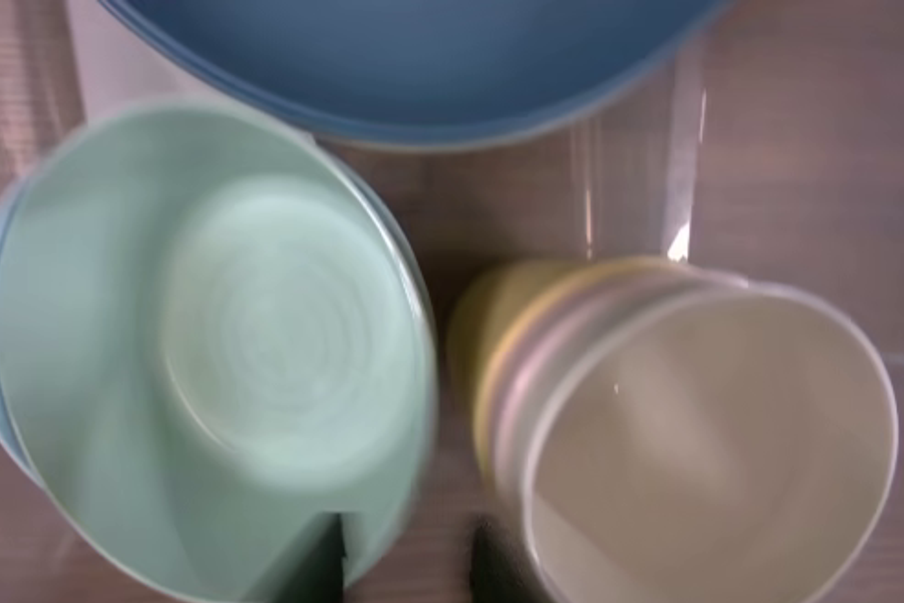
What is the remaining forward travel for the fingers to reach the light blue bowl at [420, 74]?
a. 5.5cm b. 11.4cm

b

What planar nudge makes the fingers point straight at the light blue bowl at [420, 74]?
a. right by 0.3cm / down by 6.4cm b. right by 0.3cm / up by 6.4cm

b

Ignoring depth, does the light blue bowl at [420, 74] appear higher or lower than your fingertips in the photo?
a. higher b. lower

a

